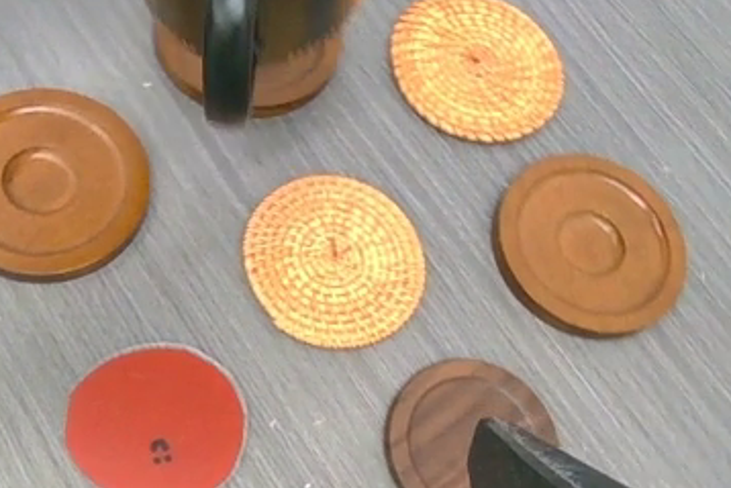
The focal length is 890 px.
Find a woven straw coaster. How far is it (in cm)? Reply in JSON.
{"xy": [335, 270], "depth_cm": 46.2}
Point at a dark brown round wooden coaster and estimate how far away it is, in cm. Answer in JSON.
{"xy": [462, 393], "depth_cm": 44.7}
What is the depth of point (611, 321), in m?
0.47
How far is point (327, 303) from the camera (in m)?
0.46
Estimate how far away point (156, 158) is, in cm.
47.9
